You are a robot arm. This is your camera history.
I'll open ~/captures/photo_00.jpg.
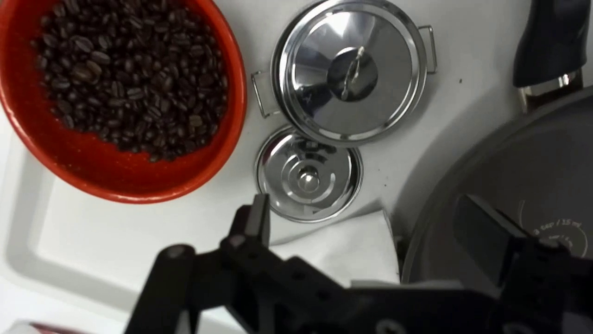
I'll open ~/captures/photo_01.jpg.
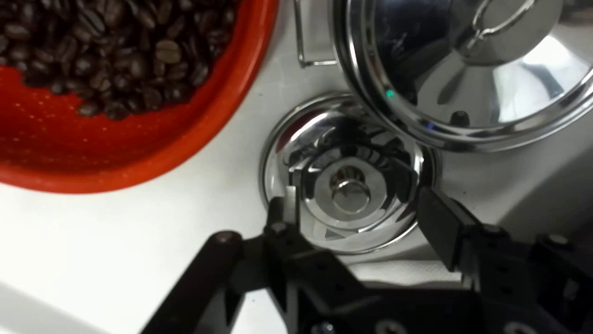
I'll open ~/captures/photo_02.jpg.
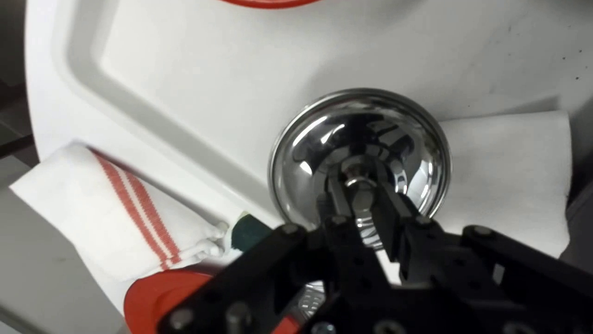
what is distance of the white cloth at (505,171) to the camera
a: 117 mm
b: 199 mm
b
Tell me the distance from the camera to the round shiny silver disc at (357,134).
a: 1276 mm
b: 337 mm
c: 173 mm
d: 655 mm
c
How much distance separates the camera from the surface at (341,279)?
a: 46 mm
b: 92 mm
b
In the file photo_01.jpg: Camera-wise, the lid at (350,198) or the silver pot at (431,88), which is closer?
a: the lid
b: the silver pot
b
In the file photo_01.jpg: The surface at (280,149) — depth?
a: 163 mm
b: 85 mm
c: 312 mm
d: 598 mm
a
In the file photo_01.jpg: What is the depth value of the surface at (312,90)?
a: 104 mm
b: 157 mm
b
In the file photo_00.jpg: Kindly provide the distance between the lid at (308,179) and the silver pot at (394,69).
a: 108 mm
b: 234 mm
a
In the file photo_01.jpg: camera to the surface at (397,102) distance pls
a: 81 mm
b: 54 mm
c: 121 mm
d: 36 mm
c
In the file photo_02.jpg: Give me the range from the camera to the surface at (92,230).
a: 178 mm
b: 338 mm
b
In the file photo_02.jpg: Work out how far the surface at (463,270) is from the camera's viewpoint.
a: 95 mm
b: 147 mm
a
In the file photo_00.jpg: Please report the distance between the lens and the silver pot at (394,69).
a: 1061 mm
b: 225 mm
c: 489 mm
b
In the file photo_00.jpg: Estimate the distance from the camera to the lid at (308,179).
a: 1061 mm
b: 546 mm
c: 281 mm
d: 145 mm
c
